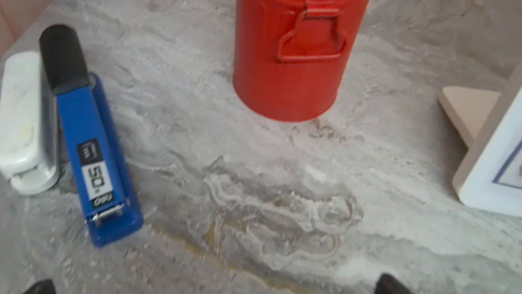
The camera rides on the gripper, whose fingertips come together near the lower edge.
Q: Where is the blue stapler at (92, 137) left-right relative to the gripper fingers, and how far?
A) 7.4 cm right
B) 7.4 cm left
A: B) 7.4 cm left
Q: Looking at the image, is the white stapler at (19, 122) situated on the gripper's left or right?
A) left
B) right
A: A) left
Q: how much further forward from the jaw tips to the white stapler at (19, 122)
A) 12.2 cm
B) 8.0 cm
C) 28.2 cm
D) 18.5 cm
A: A) 12.2 cm
